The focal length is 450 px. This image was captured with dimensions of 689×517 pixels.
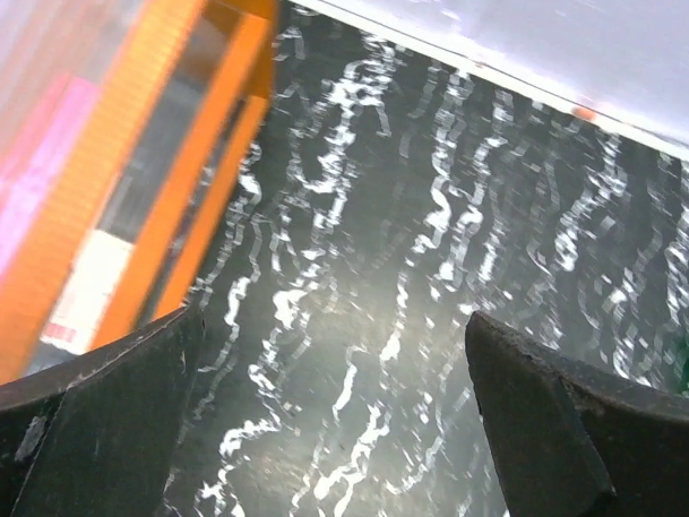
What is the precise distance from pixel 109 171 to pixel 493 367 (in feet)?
0.549

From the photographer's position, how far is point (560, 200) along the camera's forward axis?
554mm

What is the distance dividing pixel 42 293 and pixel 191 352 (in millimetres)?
84

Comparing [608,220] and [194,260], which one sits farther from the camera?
[608,220]

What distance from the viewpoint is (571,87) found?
569 mm

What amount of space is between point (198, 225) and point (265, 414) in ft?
0.680

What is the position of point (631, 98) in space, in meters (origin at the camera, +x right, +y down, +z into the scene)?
(0.365, -0.203, 0.563)

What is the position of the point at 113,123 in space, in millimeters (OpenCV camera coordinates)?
(-99, -58, 187)

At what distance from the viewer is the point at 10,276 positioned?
17.5 cm

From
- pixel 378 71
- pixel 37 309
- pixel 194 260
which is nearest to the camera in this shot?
pixel 37 309

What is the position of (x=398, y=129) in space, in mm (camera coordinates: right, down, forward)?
(65, -154, 530)

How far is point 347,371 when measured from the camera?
0.480m

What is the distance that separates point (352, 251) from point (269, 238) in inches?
3.65

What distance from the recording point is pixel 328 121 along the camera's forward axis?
1.691ft

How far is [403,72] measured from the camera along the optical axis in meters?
0.541

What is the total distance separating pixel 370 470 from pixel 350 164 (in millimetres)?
337

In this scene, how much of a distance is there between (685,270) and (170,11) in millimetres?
652

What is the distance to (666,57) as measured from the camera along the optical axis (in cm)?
49.0

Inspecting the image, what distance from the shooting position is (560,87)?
571 mm

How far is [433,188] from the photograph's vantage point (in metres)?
0.527

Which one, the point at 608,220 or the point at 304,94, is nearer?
the point at 304,94

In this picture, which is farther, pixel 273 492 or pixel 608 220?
pixel 608 220

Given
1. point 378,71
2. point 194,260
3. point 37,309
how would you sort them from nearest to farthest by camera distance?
point 37,309 → point 194,260 → point 378,71
